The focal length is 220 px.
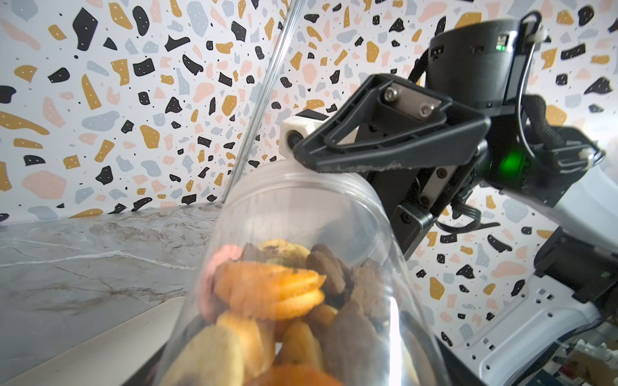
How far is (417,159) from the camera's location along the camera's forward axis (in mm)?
96

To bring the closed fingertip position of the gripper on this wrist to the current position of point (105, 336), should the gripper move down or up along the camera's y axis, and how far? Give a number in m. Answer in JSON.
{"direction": "down", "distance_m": 0.123}

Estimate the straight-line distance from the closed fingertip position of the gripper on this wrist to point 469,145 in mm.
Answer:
106

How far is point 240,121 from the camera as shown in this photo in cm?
75.8

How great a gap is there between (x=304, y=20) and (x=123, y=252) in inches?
31.79

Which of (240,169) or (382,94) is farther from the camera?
(240,169)

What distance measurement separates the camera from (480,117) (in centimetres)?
9.7

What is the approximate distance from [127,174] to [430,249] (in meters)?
0.83

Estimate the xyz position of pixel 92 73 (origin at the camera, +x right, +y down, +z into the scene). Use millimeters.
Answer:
(-391, -222, 398)

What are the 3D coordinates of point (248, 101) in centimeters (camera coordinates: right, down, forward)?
(-19.6, -32.2, 74.7)

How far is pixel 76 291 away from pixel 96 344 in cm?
10.0

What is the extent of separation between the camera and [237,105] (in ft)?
2.33

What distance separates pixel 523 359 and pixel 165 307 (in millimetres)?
571

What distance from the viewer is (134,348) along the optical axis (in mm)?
304

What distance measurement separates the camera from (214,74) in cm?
59.9

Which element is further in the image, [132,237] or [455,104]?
[132,237]

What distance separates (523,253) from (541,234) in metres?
0.06

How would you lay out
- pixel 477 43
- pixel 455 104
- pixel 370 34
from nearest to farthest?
pixel 455 104 → pixel 477 43 → pixel 370 34

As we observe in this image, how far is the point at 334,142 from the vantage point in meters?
0.10

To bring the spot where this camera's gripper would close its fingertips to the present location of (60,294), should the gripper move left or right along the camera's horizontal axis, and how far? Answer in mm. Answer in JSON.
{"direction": "left", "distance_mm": 362}

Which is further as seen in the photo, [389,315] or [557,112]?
[557,112]

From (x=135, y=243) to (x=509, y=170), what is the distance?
0.62 meters

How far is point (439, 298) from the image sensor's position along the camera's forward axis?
2.099 feet

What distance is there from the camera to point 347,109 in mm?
114

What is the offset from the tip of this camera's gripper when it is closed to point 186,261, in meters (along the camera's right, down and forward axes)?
(-0.269, 0.079, 0.396)

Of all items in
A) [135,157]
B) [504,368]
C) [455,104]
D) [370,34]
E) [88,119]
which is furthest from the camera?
[370,34]

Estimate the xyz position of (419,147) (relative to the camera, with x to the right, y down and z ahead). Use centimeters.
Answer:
(4.9, -2.2, 9.3)
